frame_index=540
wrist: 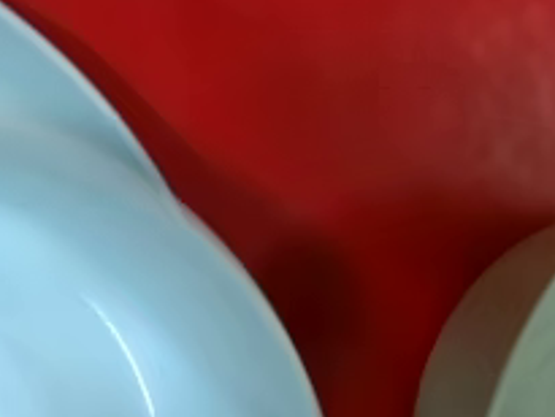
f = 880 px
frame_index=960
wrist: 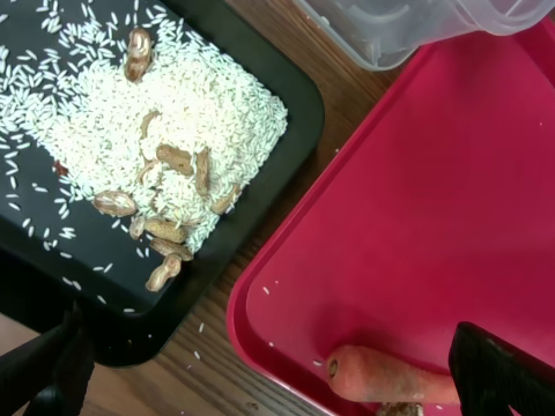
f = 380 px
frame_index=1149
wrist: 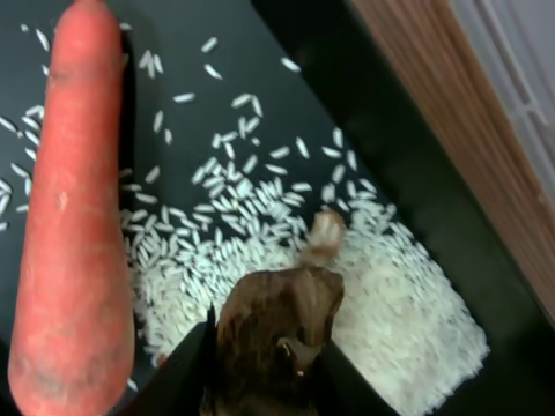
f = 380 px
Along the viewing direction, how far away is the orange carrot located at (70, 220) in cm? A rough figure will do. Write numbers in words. eleven centimetres
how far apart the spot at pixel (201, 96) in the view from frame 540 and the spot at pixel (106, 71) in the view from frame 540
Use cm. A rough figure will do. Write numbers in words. two centimetres
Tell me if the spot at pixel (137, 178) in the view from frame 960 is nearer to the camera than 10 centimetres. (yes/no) no
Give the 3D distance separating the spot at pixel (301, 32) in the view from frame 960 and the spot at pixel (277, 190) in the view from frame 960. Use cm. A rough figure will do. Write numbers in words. ten centimetres
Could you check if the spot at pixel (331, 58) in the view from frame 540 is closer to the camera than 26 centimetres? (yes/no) yes
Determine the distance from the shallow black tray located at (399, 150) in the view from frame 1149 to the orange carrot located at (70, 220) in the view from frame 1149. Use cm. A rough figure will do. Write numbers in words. ten centimetres
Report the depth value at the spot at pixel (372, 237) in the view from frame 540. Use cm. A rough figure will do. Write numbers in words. eighteen centimetres
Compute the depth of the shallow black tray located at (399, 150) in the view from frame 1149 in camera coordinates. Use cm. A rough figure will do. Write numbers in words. twelve centimetres
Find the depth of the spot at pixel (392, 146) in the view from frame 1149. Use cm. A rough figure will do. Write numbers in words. twelve centimetres
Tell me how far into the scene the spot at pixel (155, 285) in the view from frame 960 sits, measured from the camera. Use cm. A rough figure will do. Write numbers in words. twenty-three centimetres
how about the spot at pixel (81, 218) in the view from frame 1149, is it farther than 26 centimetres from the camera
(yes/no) no
